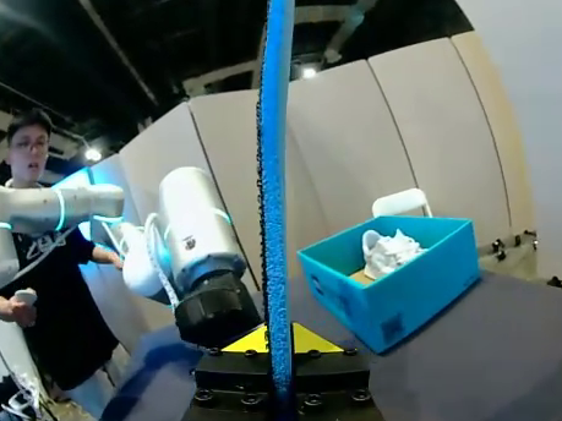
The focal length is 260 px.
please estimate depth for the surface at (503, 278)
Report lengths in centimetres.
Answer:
38.6
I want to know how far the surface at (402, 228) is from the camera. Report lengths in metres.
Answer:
0.670
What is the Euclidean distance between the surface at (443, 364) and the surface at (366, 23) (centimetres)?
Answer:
561.2
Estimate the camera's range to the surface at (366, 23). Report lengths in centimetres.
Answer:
395.4
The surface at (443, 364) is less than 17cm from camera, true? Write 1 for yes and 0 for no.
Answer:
0
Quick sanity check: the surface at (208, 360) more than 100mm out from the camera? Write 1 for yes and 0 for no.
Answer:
0
